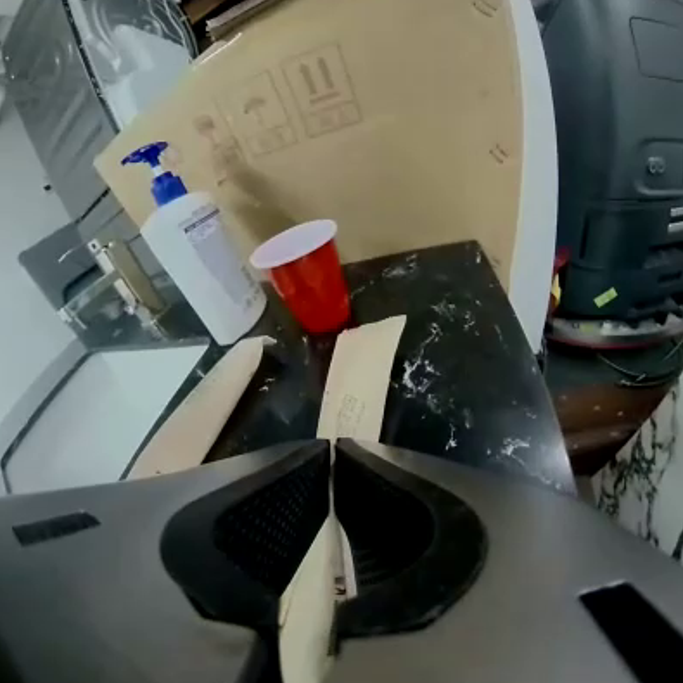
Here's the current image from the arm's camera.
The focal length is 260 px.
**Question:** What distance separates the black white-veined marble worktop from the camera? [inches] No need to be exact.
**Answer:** 7 inches, roughly.

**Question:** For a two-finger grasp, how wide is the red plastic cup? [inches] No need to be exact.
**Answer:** 2 inches, roughly.

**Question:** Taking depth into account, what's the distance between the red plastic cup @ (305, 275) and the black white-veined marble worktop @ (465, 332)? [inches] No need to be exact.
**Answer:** Somewhere around 5 inches.

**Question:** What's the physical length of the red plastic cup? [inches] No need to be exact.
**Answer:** I'd say 4 inches.

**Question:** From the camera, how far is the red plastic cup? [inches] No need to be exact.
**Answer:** The red plastic cup sits about 7 inches away.

